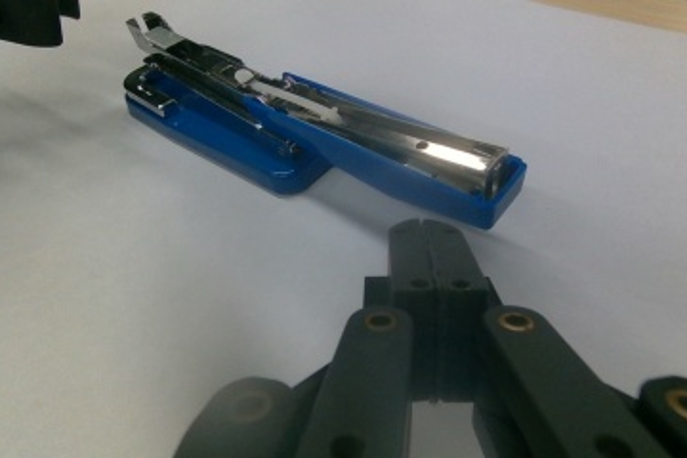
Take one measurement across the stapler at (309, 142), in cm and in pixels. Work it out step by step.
Real size ≈ 4.6 cm
Edge pixels: (290, 193), (331, 88)
Size in pixels = √((331 − 290)² + (193 − 88)²) = 113 px
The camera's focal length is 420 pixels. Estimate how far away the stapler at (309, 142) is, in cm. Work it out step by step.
Distance from the camera = focal length × real size ÷ size in pixels = 420 × 4.6 ÷ 113 = 17.1 cm
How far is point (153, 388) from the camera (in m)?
0.128
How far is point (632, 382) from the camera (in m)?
0.118
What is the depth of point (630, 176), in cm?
16.9
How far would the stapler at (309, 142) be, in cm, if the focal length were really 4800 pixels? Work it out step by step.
Distance from the camera = focal length × real size ÷ size in pixels = 4800 × 4.6 ÷ 113 = 195.4 cm
